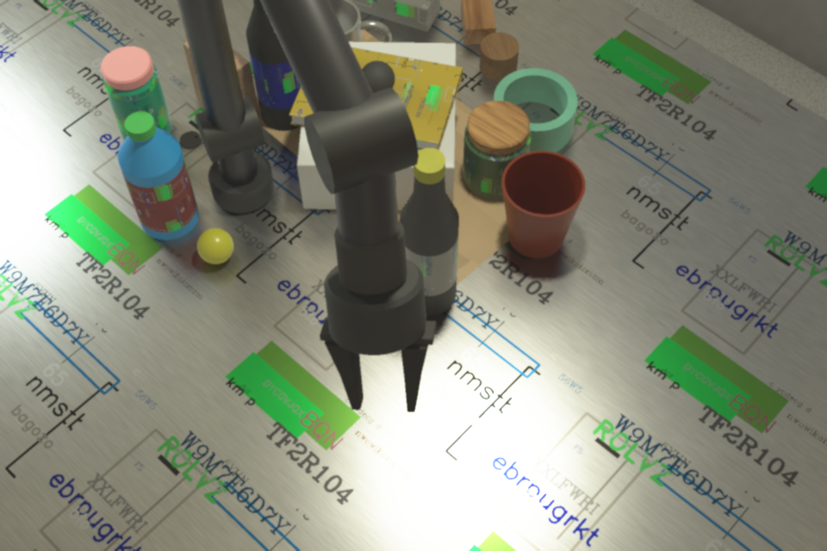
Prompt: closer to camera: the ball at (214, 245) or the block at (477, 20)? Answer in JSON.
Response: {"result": "ball"}

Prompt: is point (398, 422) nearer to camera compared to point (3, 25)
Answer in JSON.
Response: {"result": true}

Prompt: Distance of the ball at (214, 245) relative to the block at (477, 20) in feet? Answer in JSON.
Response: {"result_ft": 1.5}

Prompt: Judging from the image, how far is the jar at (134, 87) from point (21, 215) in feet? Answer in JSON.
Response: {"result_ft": 0.7}

